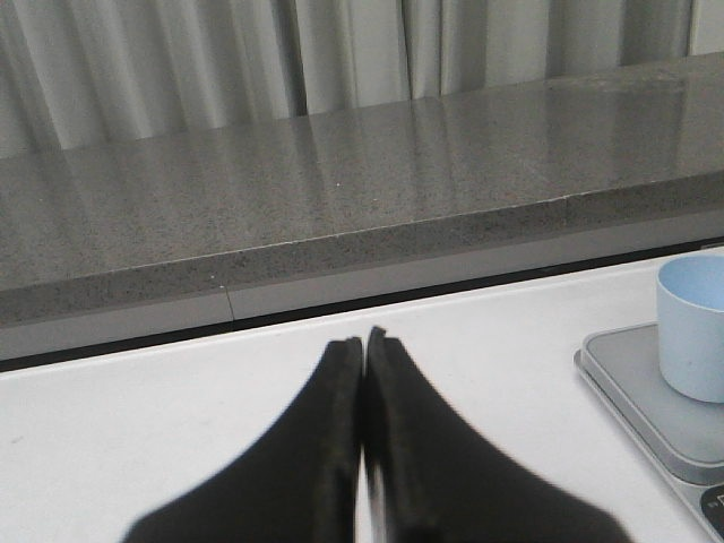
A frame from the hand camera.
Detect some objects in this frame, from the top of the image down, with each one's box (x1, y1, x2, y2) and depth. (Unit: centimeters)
- light blue cup: [657, 256, 724, 403], 39.9 cm
- gray kitchen scale: [575, 324, 724, 543], 36.5 cm

